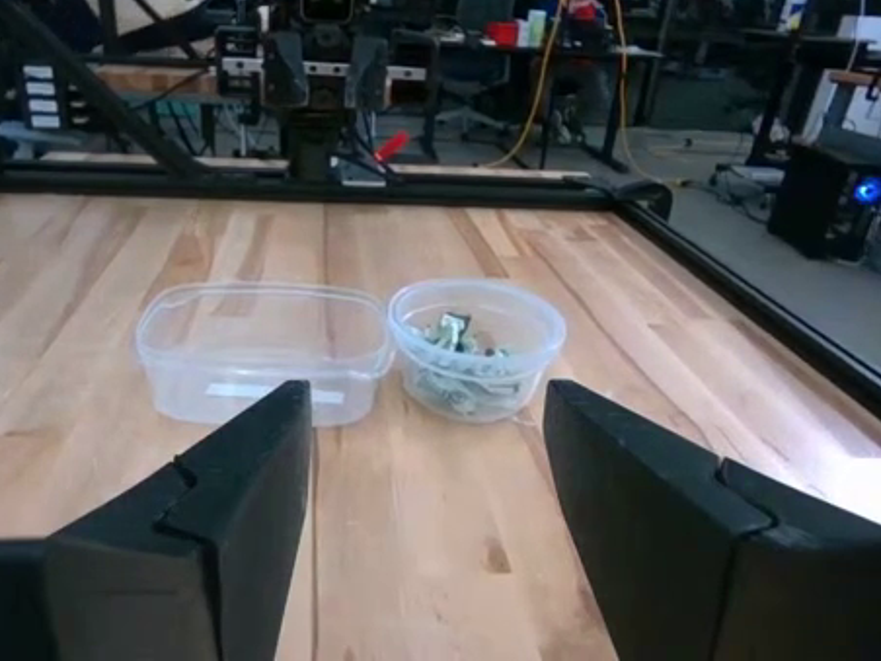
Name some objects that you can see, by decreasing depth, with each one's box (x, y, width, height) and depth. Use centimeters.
- round clear plastic bowl: [136, 283, 256, 144]; 42.0 cm
- round clear plastic bowl: [388, 279, 177, 144]; 41.1 cm

